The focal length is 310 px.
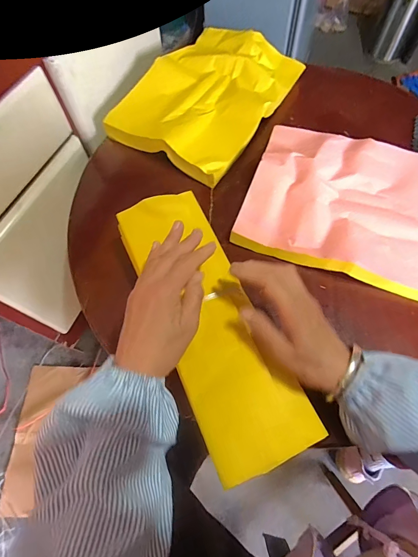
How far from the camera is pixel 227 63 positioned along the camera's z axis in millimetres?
626

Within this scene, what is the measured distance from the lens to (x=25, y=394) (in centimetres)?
89.6

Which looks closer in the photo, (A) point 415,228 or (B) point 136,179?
(A) point 415,228

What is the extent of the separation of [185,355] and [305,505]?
0.635m

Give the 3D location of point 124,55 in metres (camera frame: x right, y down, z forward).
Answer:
(-0.181, -0.480, 0.670)

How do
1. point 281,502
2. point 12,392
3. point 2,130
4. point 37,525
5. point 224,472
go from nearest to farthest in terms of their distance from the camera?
point 37,525
point 224,472
point 2,130
point 281,502
point 12,392

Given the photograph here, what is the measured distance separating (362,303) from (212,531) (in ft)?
1.177

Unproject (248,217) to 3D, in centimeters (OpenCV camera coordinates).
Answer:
(6.1, -9.5, 48.9)

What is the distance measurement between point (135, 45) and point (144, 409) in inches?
29.88

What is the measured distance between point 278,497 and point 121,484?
67.5 cm

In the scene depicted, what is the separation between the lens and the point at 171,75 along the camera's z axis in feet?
2.067

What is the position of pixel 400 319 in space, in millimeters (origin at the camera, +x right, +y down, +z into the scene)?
(277, 59, 450)

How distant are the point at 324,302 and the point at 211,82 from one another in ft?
1.606

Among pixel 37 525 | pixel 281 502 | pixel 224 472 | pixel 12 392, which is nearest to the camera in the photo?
pixel 37 525

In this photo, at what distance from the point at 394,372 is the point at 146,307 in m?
0.238

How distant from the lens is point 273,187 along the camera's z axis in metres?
0.506

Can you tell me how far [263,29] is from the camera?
3.744 ft

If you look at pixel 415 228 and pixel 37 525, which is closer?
pixel 37 525

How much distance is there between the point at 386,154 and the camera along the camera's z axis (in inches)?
20.99

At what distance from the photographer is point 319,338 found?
31.3 centimetres

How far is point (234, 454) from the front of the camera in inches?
12.59

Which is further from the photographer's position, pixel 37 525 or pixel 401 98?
pixel 401 98

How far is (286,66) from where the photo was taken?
0.618 m
